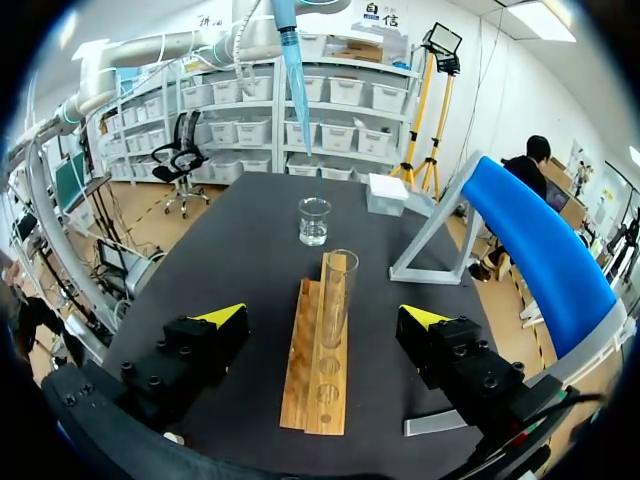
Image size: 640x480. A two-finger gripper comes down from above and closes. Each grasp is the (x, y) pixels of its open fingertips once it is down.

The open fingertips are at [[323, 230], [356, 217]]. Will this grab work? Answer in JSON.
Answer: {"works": false, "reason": "slips"}

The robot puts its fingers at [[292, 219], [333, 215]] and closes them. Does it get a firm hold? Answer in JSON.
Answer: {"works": true}

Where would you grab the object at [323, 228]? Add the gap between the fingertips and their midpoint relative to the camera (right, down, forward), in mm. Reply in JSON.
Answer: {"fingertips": [[293, 217], [333, 219]], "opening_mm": 83, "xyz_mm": [-22, -31, 432]}

